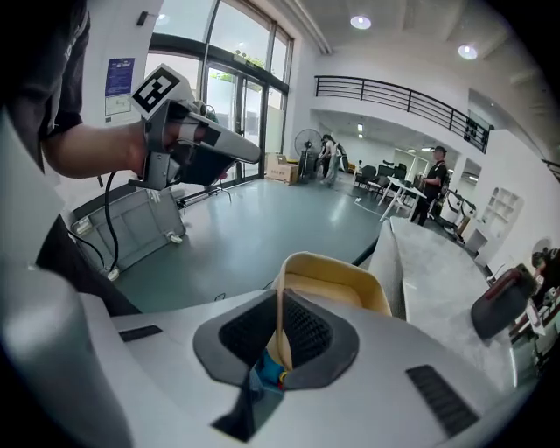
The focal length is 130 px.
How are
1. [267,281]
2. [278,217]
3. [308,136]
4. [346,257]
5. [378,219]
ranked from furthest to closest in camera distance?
[308,136], [378,219], [278,217], [346,257], [267,281]

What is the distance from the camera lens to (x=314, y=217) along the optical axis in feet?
6.426

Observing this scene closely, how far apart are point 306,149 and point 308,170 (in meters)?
0.803

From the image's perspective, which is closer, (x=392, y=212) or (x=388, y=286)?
(x=388, y=286)

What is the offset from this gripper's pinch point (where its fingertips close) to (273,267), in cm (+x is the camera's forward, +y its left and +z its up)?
(103.8, 6.0, -33.1)

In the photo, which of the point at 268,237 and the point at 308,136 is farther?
the point at 308,136

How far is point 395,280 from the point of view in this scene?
278 millimetres

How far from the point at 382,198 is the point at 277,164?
105.30 inches

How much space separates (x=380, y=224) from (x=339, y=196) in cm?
120.2

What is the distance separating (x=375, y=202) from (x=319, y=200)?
5.611 feet

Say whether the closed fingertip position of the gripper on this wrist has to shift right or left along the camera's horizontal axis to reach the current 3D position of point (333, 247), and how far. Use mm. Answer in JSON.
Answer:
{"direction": "right", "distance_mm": 608}

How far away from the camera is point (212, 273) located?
1012 millimetres

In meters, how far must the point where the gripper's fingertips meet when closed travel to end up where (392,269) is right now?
0.383

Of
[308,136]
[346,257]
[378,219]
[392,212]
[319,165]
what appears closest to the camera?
[346,257]

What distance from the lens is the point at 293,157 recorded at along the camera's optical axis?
3.892m

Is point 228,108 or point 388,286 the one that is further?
point 228,108

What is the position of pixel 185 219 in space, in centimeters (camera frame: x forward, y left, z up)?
(162.0, 133.7, 7.5)

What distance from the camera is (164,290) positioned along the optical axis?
79.0 centimetres

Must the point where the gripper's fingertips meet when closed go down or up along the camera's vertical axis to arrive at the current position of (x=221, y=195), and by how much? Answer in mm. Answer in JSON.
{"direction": "up", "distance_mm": 608}

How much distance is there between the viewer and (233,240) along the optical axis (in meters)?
1.388

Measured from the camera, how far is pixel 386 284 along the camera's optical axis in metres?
0.313

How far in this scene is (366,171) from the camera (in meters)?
3.324

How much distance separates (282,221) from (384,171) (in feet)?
11.798

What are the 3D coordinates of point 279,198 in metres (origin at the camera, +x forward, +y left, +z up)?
(2.458, 0.027, 0.498)

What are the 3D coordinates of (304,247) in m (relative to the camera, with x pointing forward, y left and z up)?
(1.394, -0.249, -0.245)

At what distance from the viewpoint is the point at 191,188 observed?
200.3 cm

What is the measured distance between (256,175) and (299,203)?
162.5cm
